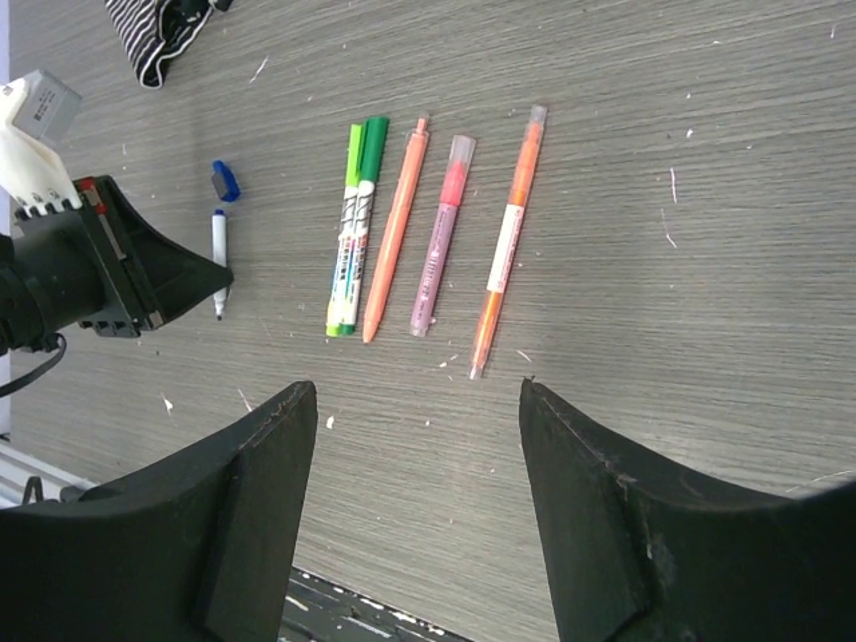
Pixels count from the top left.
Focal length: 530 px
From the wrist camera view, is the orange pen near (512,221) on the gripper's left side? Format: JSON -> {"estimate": false}
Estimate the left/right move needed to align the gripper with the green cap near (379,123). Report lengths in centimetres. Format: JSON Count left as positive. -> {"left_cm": 2.4}
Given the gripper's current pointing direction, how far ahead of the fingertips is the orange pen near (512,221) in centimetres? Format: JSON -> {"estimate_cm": 14.6}
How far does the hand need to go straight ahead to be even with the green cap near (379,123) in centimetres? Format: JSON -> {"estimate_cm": 22.8}
